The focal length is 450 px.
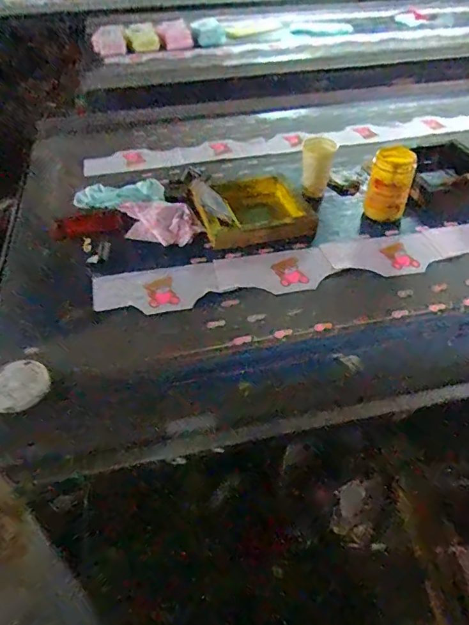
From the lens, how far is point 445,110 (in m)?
1.68

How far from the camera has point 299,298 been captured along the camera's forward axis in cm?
91.3

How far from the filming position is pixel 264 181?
124.2cm

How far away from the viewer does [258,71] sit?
2.44m

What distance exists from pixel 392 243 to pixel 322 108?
0.99m

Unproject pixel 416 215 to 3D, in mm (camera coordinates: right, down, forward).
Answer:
(458, -245, 1119)

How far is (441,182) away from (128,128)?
40.08 inches

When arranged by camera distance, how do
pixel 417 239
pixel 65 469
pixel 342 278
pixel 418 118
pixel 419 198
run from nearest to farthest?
pixel 65 469, pixel 342 278, pixel 417 239, pixel 419 198, pixel 418 118

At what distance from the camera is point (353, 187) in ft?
4.06

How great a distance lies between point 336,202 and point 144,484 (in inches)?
34.51

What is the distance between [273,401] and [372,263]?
0.42 m

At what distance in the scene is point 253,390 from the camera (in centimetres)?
72.2

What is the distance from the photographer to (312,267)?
96.5 centimetres

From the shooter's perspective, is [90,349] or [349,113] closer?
[90,349]

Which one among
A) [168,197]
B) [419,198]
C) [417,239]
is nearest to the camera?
[417,239]

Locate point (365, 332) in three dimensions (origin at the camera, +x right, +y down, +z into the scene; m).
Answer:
(0.241, 0.037, 0.823)

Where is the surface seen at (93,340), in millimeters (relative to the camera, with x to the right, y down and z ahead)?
(-268, 54, 846)

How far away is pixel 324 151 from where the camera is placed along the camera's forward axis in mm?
1156

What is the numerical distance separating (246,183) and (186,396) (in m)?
0.72

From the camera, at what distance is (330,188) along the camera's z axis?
1234 mm

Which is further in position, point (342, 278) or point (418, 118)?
point (418, 118)

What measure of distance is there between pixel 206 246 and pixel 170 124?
0.82 metres

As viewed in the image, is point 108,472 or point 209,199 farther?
point 209,199
